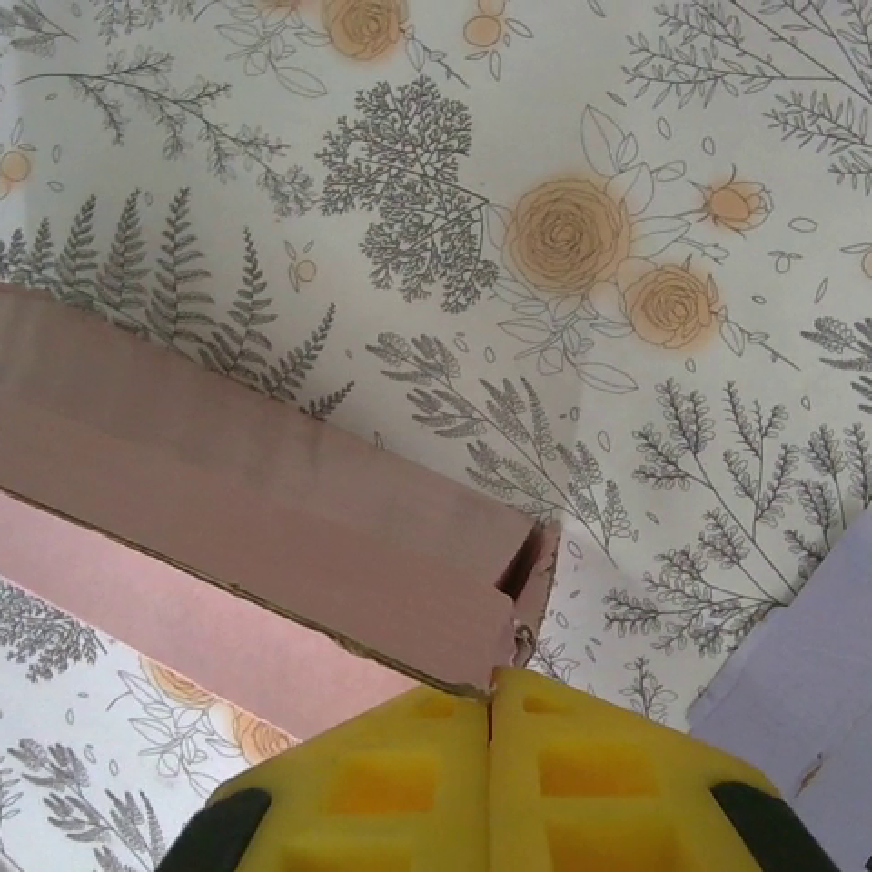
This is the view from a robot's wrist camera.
the paper box at (x=311, y=573) above/below tool axis (wrist cam) (inches; use signs: + is up): 0.2
the paper box at (x=311, y=573) lateral side vs the fingertips: left
gripper approach distance the paper box at (x=311, y=573) (inches): 0.8
